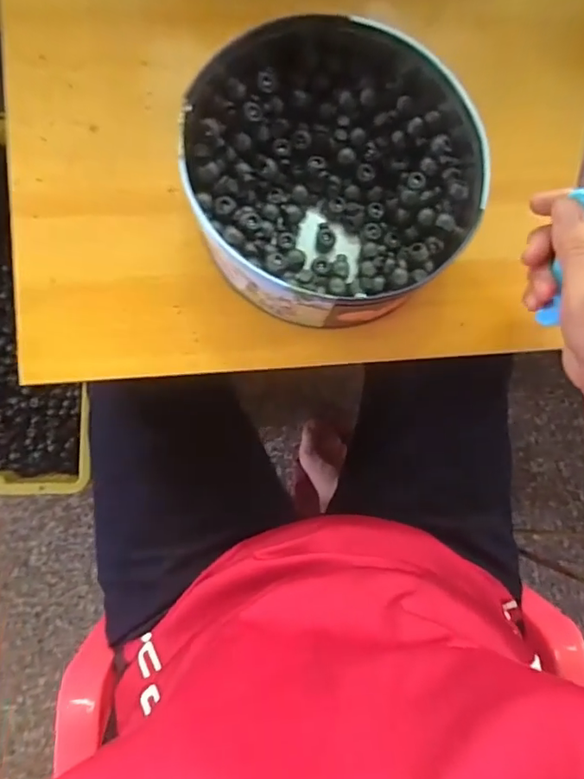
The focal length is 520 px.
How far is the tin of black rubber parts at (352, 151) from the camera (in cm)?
36.1
